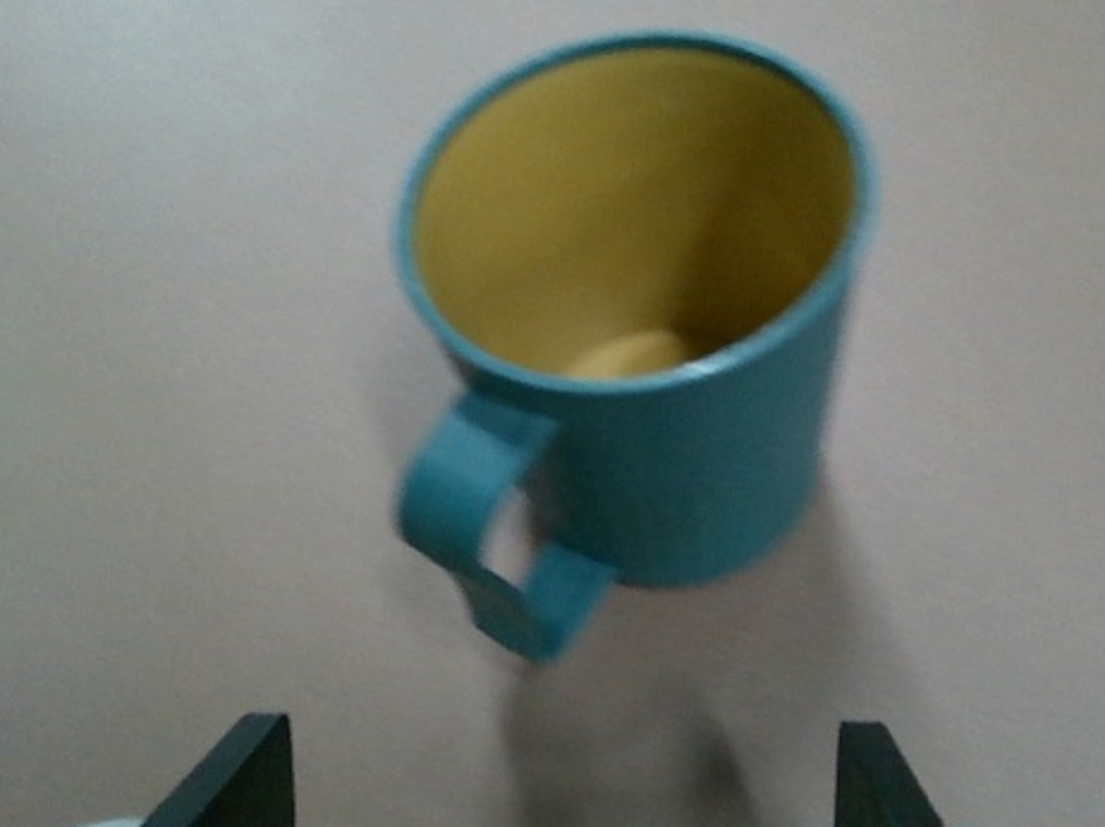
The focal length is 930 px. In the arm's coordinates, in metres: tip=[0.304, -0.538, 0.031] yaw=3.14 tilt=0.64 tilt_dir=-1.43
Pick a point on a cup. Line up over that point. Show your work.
Cup: at (635, 221)
Spot straight below the gripper: (599, 807)
Gap right in the picture ≈ 0.016 m
Gap up in the picture ≈ 0.123 m
Picture right, in the arm's axes = (cos(yaw), sin(yaw)) = (cos(3.14), sin(3.14)) = (-1.000, 0.002)
Picture up, in the arm's axes = (-sin(yaw), cos(yaw)) = (-0.002, -1.000)
Move = gap right · picture right + gap up · picture up = 0.016 · (-1.000, 0.002) + 0.123 · (-0.002, -1.000) = (-0.016, -0.123) m
New position = tip + move = (0.304, -0.538) + (-0.016, -0.123) = (0.288, -0.661) m
Distance to move = √((-0.016)² + (-0.123)²) = 0.124 m
Lined up to begin with (within 0.02 m)? 0.124 ≥ 0.02, so no
